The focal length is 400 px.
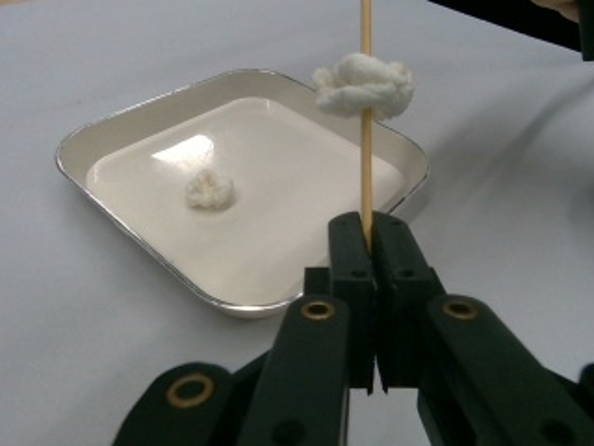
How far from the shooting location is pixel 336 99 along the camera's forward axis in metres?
0.133

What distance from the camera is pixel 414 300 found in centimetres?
7.7

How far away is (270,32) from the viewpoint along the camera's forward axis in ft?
1.224

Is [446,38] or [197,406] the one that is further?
[446,38]

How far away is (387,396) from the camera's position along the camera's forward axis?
0.477 feet

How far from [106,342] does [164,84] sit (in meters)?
0.197

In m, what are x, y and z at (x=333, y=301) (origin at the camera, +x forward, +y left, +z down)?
(0.074, -0.007, 0.015)

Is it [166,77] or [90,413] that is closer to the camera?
[90,413]

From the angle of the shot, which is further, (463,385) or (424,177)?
(424,177)

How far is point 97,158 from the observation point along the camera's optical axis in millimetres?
219

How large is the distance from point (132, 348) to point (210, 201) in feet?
0.244

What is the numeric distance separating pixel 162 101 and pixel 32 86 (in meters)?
0.101

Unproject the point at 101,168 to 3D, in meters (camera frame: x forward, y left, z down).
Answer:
(0.218, 0.103, -0.029)

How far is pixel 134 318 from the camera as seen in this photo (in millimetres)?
161

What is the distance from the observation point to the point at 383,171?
0.235 m

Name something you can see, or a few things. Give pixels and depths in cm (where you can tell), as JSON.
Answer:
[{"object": "thin wooden skewer", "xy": [366, 140]}, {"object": "tray", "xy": [77, 155], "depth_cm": 20.8}]

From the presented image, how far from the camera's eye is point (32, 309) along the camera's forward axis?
16.1 cm

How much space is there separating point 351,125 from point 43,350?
19.3 cm
